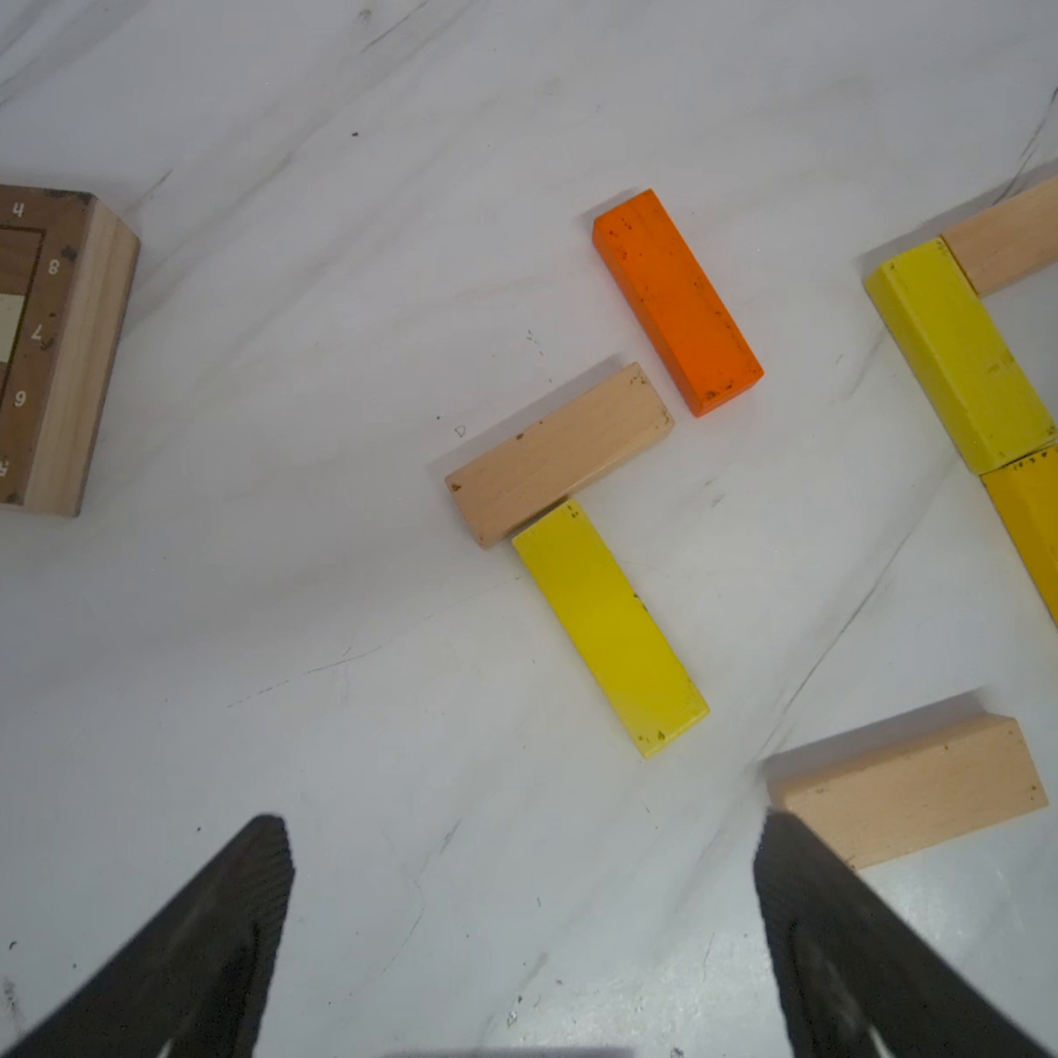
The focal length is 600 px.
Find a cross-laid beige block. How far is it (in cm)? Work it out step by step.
Position in the image: (557, 454)
Opposite edges: (457, 509), (655, 388)
Span in pixels = √((655 - 457)² + (509 - 388)²) = 232 px
True span ≈ 8.9 cm
Distance = focal length · true span / span in pixels = 600 · 8.9 / 232 = 23.0 cm
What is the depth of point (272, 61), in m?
0.282
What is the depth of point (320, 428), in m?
0.250
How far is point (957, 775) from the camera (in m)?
0.208
